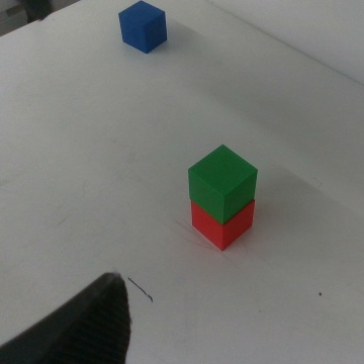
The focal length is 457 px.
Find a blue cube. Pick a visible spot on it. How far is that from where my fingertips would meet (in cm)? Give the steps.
Where the fingertips would meet: pixel (270, 303), depth ≈ 11.9 cm
Blue cube: pixel (142, 25), depth ≈ 67.9 cm
Ahead = object depth - fingertip depth = 67.9 - 11.9 = 56.0 cm
Right of the fingertips ≈ -15.9 cm
Down from the fingertips ≈ -26.1 cm
Straight-line distance = √(ahead² + right² + down²) = √(56.0² + (-15.9)² + (-26.1)²) = 63.8 cm
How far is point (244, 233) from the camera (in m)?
0.533
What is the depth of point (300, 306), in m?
0.482
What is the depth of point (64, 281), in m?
0.483
